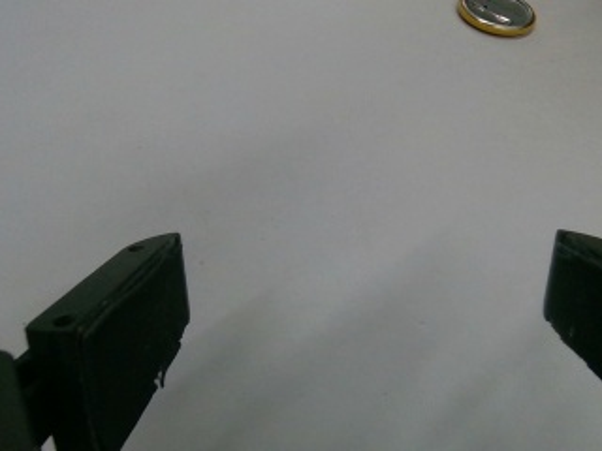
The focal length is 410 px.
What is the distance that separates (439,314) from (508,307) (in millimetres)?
24

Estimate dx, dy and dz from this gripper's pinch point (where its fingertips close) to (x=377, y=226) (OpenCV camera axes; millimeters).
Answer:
(11, -7, 32)

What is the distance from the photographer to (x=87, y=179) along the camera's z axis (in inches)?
5.99

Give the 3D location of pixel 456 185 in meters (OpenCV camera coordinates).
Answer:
(0.061, -0.016, 0.156)

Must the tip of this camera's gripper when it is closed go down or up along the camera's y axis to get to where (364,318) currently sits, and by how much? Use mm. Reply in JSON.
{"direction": "down", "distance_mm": 21}

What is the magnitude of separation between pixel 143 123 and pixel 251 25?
0.265 ft

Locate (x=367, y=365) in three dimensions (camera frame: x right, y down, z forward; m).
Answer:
(0.020, 0.041, 0.119)

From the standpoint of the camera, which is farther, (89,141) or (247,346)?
(89,141)

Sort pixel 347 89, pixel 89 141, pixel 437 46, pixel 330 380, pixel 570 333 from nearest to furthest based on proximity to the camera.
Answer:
pixel 570 333, pixel 330 380, pixel 89 141, pixel 347 89, pixel 437 46

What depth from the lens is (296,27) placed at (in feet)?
0.683

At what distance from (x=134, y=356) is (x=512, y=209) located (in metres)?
0.137

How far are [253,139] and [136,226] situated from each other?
56 mm

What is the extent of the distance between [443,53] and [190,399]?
191 millimetres

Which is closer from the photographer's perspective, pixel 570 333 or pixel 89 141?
pixel 570 333

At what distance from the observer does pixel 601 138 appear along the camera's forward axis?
0.567ft

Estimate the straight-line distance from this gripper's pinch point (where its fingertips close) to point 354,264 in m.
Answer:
0.024

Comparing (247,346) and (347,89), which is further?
(347,89)

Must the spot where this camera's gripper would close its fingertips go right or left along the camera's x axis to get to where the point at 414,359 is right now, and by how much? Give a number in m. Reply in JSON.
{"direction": "right", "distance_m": 0.018}

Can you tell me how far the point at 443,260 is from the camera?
0.452ft

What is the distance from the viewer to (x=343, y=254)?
0.453ft

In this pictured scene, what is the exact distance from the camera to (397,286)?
0.132 m

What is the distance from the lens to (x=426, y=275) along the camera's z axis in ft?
0.442

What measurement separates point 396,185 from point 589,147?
0.092m

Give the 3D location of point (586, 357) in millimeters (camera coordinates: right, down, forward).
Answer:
(54, 25, 74)

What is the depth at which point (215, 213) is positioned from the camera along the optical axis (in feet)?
0.478

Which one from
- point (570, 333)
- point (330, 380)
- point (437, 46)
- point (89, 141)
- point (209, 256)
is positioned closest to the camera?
point (570, 333)

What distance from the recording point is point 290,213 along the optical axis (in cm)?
14.7
